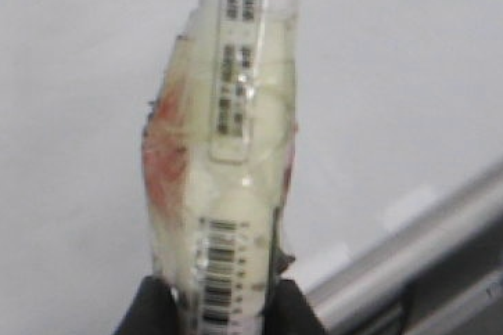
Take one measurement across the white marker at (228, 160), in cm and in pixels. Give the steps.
True span ≈ 2.4 cm
Edges: (142, 156), (293, 164)
Apparent span = sqrt((293 - 142)^2 + (164 - 156)^2) = 151 px
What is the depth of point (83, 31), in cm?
20.7
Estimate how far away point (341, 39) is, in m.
0.238
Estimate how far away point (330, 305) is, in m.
0.268
